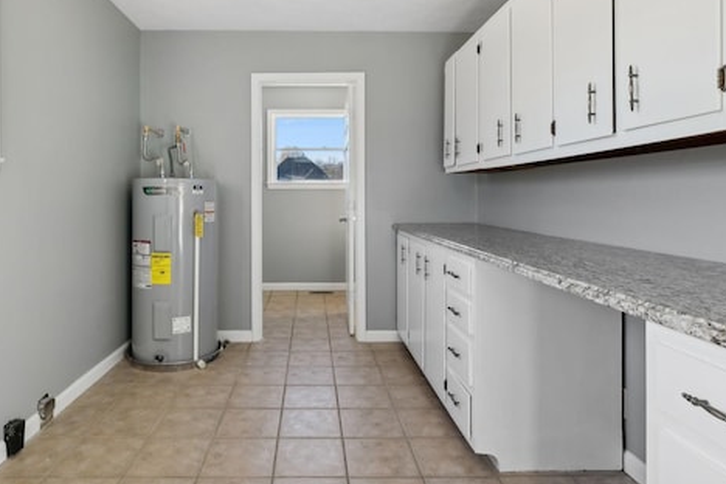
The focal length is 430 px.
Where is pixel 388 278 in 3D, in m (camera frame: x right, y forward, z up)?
(0.19, 3.59, -0.28)

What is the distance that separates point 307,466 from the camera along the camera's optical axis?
6.31 feet

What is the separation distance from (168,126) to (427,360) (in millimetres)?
2574

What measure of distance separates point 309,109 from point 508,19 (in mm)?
3271

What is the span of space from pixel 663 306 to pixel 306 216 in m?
4.52

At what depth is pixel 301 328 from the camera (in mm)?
3904

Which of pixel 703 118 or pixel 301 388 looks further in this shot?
pixel 301 388

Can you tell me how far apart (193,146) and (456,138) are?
203 cm

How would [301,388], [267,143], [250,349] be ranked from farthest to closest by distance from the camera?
[267,143] > [250,349] > [301,388]

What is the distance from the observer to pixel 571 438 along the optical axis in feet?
6.58

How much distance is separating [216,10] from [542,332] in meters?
2.85

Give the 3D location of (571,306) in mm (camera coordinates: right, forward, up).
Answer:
(861, 1957, -260)

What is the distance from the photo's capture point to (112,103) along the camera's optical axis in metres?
2.71

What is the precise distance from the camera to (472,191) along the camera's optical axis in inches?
144

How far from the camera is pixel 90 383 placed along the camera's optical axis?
254 centimetres

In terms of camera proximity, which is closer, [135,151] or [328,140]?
[135,151]

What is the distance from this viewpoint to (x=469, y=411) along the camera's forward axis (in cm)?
199

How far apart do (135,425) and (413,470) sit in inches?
54.4

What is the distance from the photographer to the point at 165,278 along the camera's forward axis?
2.79 m

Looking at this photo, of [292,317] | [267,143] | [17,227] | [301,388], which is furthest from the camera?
[267,143]

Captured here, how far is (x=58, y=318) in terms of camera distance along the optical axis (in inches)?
85.9

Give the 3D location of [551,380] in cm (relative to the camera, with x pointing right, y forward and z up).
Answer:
(77, 197, -57)

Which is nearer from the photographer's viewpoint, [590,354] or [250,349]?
[590,354]
